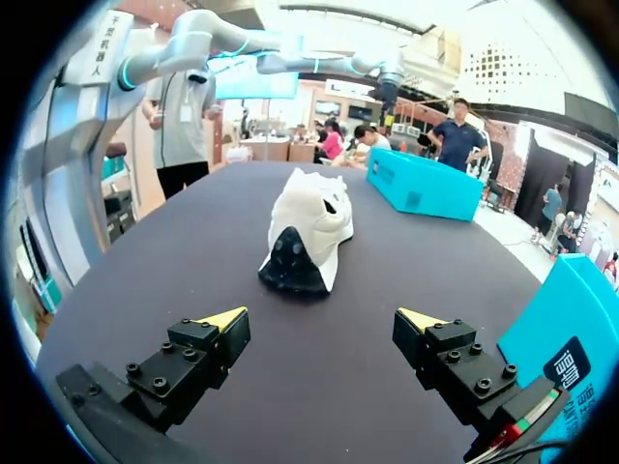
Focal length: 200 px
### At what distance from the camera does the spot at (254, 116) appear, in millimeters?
4090

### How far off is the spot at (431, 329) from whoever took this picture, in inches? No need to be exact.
3

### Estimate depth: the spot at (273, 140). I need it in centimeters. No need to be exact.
263

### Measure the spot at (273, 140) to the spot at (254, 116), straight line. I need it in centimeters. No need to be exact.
231

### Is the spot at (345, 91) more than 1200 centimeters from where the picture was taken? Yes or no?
No

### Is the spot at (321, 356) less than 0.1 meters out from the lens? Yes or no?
No

